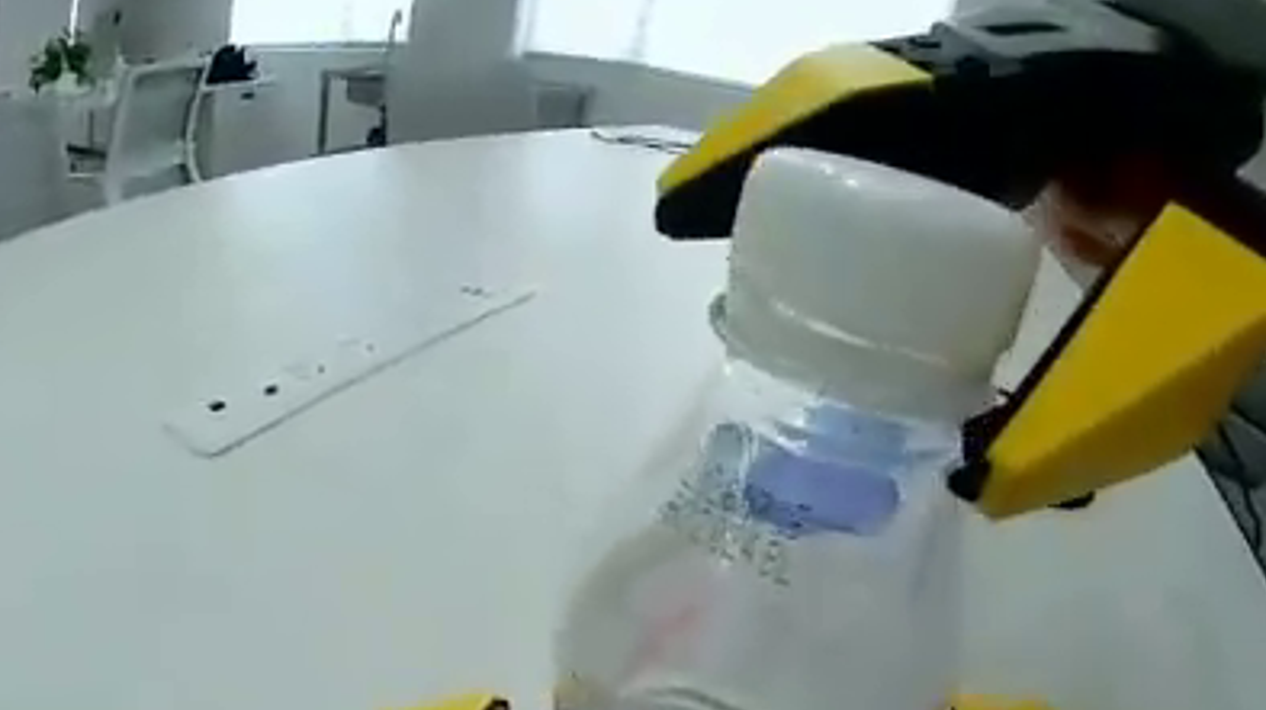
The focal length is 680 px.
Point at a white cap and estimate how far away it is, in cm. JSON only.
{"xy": [878, 268], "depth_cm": 5.8}
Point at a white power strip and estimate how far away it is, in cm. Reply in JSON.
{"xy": [332, 364], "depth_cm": 34.6}
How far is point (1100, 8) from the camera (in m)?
0.12
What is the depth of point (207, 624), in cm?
17.6
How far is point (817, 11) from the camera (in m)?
2.19
